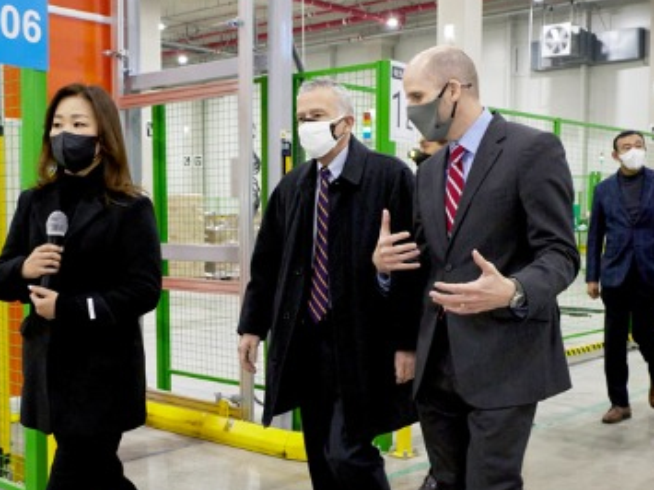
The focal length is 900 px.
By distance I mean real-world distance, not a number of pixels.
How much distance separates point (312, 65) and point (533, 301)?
26.4 meters

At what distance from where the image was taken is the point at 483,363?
7.83 ft

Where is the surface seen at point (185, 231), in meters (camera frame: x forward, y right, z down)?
(12.79, -2.03, -0.19)

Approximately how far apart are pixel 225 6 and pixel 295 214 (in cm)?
2143

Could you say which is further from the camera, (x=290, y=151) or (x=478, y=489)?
(x=290, y=151)

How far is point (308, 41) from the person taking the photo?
26573mm

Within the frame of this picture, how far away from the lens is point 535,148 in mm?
2447

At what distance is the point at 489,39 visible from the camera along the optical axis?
23996 millimetres

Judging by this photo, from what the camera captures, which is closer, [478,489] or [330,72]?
[478,489]

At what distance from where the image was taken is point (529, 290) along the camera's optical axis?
229 cm

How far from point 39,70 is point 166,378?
133 inches

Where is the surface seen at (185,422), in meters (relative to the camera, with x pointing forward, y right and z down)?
(5.60, -0.90, 1.13)

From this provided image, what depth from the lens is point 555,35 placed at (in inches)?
719

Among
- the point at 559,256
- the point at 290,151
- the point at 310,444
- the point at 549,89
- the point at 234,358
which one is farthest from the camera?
the point at 549,89

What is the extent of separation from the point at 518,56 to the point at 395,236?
21.8 m

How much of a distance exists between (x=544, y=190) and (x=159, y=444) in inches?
145

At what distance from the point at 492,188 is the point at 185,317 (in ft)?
32.4

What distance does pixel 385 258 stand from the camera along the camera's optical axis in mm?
2632

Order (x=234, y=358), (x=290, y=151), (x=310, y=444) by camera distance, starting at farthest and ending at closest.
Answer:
(x=234, y=358) > (x=290, y=151) > (x=310, y=444)

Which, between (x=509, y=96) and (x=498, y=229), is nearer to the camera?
(x=498, y=229)

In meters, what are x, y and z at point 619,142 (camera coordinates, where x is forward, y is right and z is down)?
(5.97, 1.90, -0.66)

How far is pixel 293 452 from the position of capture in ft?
16.4

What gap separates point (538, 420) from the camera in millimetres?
6174
